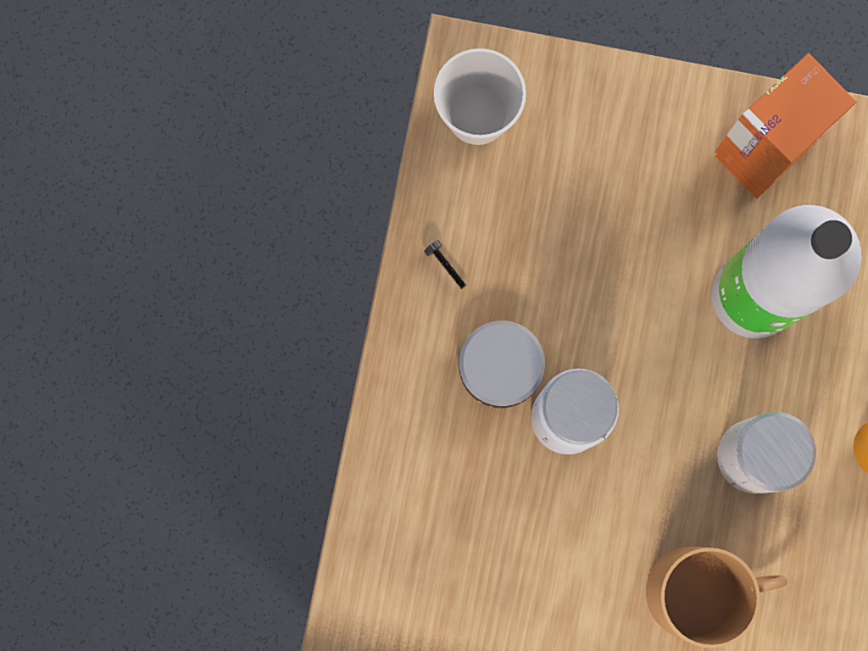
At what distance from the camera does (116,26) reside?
249.2 cm

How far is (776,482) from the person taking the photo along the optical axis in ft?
4.61

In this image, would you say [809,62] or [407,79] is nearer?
[809,62]

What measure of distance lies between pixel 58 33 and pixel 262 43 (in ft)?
1.10

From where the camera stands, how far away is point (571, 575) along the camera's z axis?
4.936 feet

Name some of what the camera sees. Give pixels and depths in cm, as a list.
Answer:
- box [783, 125]: 140.5 cm

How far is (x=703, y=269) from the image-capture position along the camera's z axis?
1.54 metres

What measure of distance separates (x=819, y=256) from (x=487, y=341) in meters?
0.37

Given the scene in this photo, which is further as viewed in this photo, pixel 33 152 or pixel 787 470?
pixel 33 152

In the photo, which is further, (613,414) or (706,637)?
(706,637)

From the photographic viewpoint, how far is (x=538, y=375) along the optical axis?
4.906 ft

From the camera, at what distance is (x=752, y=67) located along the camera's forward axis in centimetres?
247.9

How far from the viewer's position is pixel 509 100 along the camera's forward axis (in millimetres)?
1543

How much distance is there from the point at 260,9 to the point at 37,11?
0.37 m

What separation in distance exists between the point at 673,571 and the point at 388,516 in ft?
0.94

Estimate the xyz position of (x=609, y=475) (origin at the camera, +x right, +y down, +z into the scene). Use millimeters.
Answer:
(175, 150, 1517)

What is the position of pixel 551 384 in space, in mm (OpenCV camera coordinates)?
(107, 54, 1384)

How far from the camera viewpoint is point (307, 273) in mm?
2437
